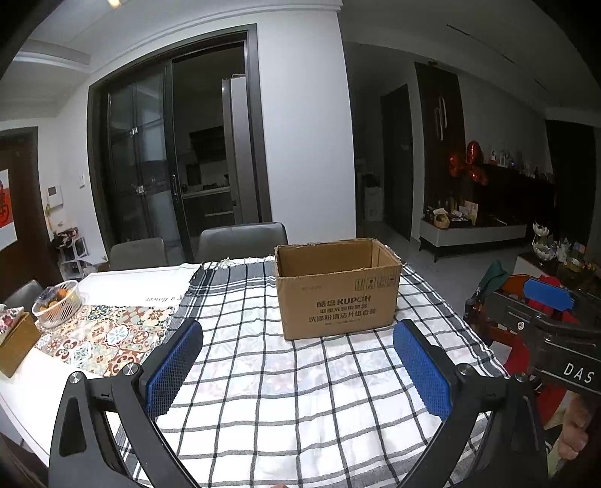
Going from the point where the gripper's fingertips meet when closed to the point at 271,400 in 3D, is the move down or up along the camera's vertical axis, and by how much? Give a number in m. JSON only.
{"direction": "down", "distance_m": 0.196}

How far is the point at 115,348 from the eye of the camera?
40.2 cm

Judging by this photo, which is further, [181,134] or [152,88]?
[181,134]

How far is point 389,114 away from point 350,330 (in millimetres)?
3387

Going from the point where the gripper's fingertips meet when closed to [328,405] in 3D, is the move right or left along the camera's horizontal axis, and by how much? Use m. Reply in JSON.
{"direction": "right", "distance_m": 0.047}

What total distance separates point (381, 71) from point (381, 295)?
346.3 cm

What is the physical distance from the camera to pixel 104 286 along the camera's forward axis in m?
0.706

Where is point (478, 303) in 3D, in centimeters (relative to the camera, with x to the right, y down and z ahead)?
(53.5, 14.2, 51.9)

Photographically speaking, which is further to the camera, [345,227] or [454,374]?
[345,227]

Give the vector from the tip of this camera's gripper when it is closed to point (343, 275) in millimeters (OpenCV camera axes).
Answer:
(78, 0, 256)

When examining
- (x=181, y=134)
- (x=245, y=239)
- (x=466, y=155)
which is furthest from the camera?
(x=181, y=134)

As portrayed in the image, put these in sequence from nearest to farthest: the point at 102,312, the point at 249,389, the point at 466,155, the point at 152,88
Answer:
the point at 249,389 < the point at 102,312 < the point at 152,88 < the point at 466,155

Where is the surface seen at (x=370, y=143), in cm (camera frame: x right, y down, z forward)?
(117.4, -182.1, 331.8)

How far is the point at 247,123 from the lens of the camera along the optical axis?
1380 millimetres

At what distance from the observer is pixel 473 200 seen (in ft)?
7.130

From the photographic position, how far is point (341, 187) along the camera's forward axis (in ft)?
4.970

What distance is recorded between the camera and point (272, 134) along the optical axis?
134.7 centimetres

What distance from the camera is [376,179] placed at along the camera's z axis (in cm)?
349.9

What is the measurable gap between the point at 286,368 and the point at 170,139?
1.700 metres

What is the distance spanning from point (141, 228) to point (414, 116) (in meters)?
3.084

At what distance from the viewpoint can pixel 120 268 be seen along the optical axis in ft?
2.800

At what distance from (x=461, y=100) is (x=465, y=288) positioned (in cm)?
224.7

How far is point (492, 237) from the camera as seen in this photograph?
2118 millimetres

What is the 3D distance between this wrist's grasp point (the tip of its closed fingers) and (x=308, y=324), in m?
0.314

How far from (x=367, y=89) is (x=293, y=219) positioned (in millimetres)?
2950

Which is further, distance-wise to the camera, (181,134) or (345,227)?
(181,134)

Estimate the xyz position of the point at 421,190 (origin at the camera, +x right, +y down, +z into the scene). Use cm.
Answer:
(144.8, -76.6, 235.5)
